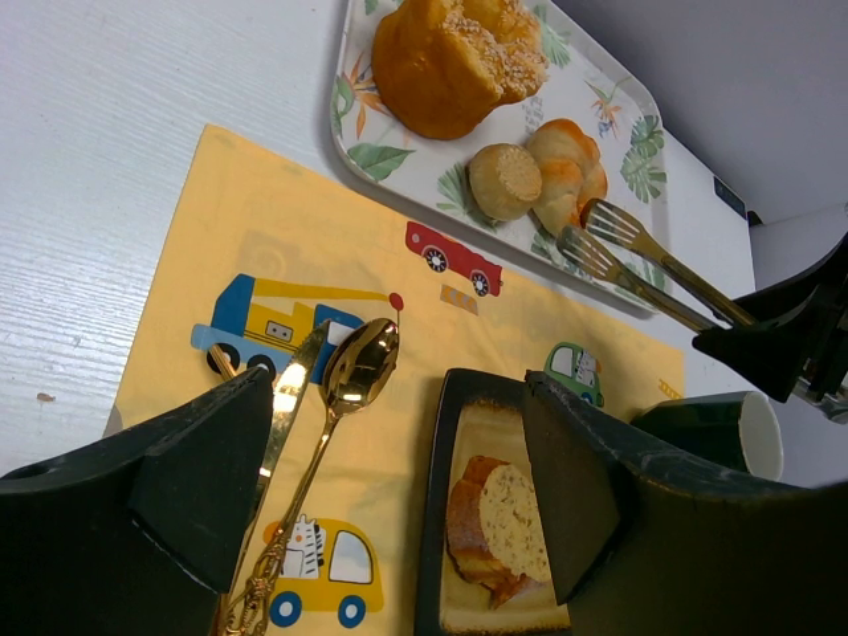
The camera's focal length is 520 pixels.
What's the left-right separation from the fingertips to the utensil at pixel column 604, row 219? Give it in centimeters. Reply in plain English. Seen from the wrist camera, the utensil at pixel column 604, row 219 is offset from the fingertips by 16.8 cm right.
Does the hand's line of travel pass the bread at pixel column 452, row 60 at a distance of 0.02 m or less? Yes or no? No.
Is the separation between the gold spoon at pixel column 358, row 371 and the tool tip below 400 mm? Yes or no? Yes.
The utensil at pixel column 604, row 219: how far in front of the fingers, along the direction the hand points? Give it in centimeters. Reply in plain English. The gripper's remaining advance to be level with the utensil at pixel column 604, row 219 is 27.2 cm.
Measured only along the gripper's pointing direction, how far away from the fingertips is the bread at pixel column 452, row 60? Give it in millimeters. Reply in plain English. The fingertips would draw even with the bread at pixel column 452, row 60 after a forward move of 281 mm.
